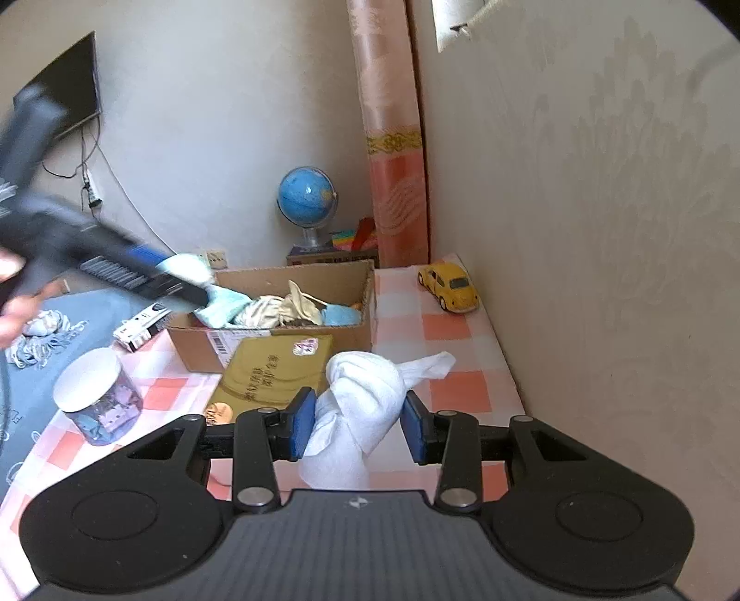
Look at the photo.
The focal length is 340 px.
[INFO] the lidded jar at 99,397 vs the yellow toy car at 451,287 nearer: The lidded jar
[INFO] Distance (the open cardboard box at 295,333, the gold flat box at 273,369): 2.1 inches
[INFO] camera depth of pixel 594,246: 6.6 inches
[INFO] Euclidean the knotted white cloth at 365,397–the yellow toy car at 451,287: 12.7 inches
